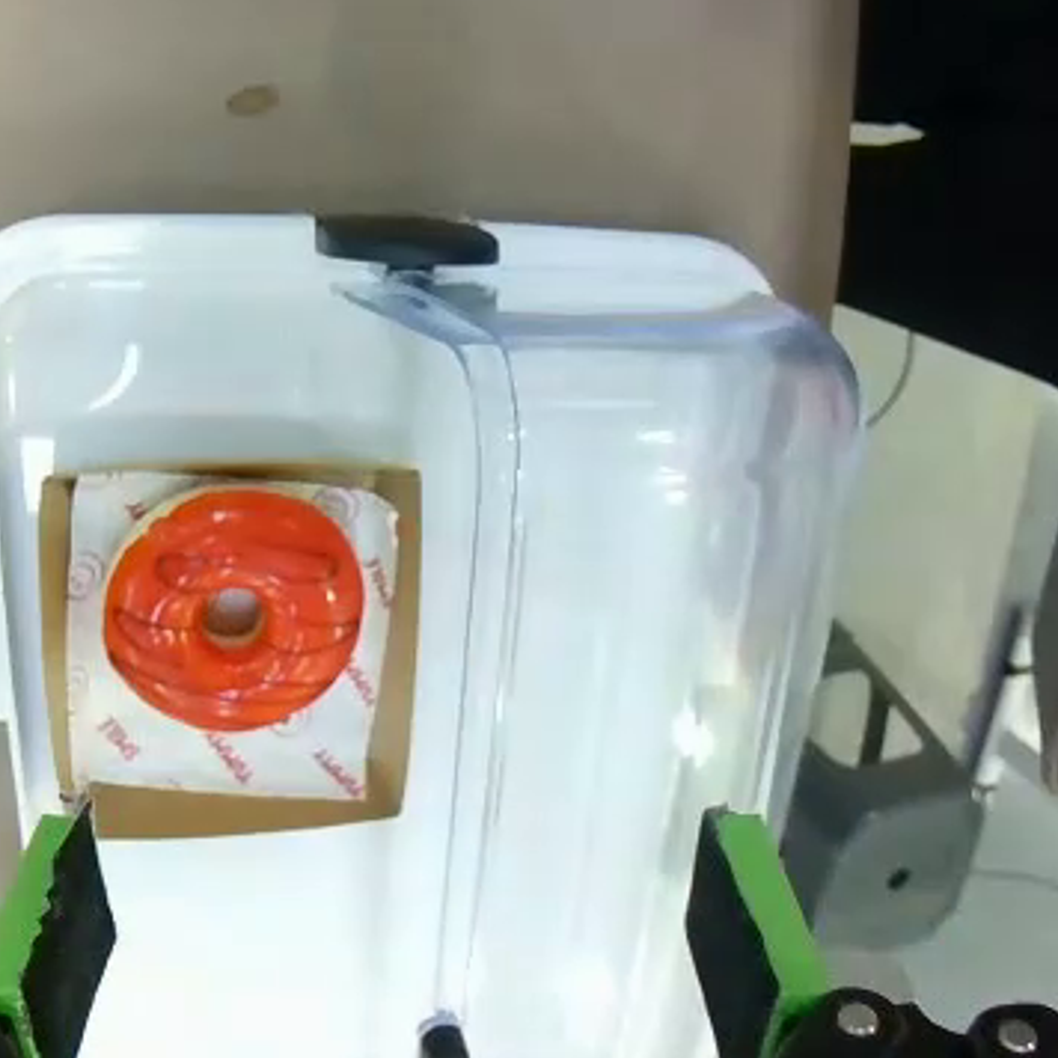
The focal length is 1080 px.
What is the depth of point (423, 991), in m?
0.478
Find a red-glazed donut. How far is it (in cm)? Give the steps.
Position in the image: (233, 539)
Opposite edges: (105, 609), (361, 609)
Size in the image = 361 - 105 = 256 px
True size: about 8.8 cm
Distance = focal length * true size / size in the image = 1080 * 8.8 / 256 = 37.1 cm
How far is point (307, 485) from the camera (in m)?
0.366
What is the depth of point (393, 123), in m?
0.357
